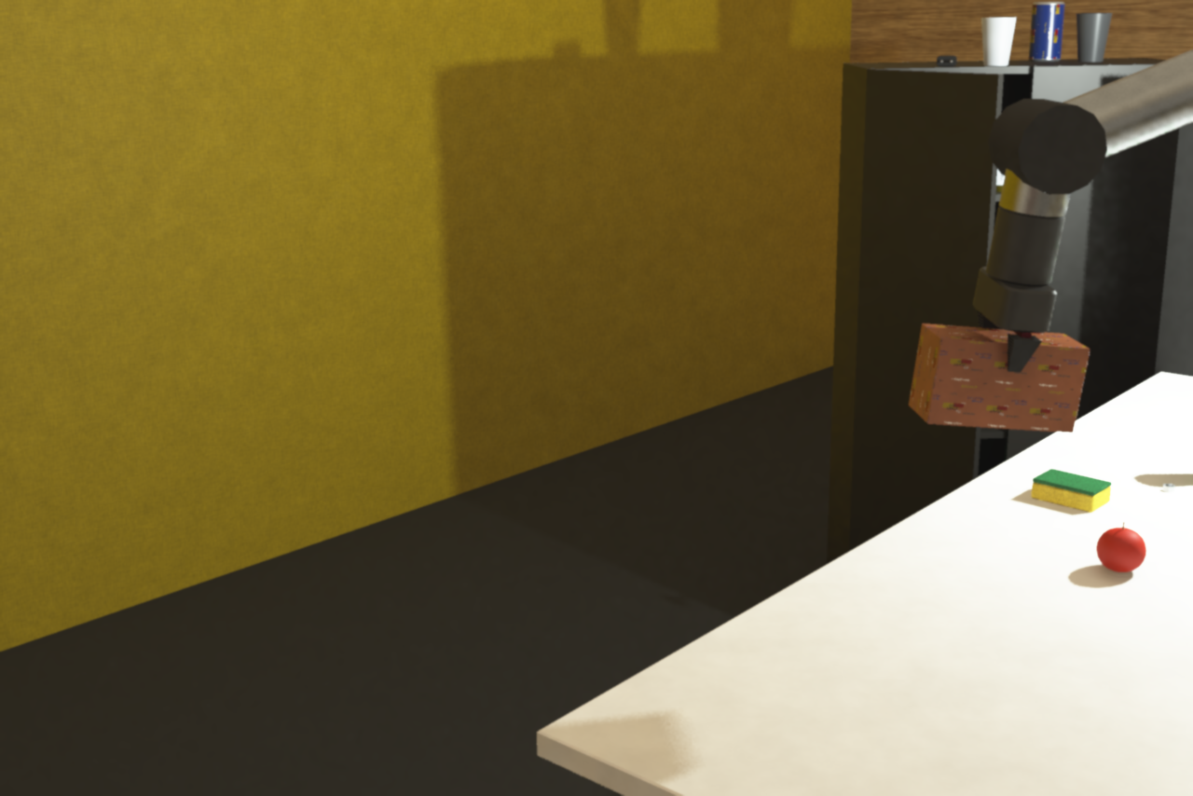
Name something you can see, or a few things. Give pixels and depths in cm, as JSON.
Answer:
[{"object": "sponge", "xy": [1071, 489], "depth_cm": 195.7}]

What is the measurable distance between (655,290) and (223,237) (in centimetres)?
168.6

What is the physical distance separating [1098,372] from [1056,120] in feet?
5.36

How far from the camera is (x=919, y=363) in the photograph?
1572 mm

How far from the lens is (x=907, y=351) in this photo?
9.144 feet

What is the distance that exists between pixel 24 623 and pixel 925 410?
2.48 m

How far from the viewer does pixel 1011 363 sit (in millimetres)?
1509

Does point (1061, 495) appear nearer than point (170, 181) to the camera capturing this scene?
Yes

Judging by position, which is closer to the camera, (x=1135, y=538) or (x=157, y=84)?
(x=1135, y=538)

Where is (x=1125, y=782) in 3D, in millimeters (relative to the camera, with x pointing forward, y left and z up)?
(1282, -496, -360)

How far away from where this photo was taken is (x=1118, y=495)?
2.01 m

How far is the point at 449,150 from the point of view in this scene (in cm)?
391.4

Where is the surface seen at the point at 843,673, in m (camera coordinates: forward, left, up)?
(1.497, -0.271, -0.302)

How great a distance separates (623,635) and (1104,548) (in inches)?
65.20

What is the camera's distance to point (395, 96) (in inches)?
147.32

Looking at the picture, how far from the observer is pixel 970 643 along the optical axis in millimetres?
1561

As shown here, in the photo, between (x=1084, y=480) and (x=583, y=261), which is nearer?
(x=1084, y=480)

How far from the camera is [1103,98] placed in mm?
1443
